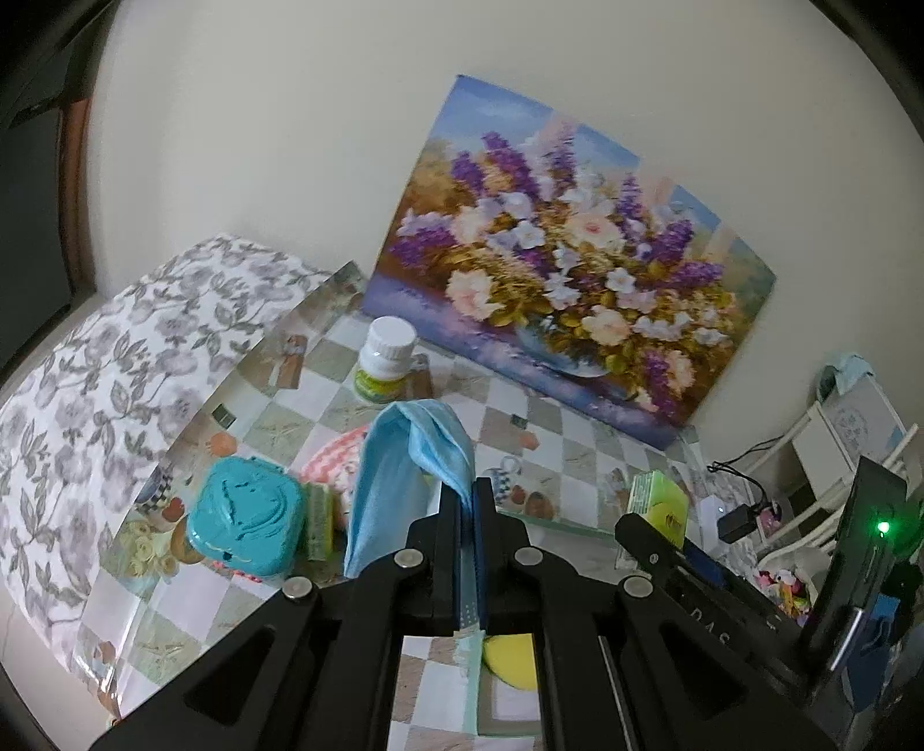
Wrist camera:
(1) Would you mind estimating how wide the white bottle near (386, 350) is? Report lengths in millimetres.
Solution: 57 millimetres
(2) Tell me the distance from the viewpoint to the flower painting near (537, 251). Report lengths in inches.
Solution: 18.0 inches
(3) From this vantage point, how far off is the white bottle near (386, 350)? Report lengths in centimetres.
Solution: 35.6 centimetres
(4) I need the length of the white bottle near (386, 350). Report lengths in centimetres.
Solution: 9.9 centimetres
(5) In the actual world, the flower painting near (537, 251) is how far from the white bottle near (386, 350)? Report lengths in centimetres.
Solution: 26.0 centimetres
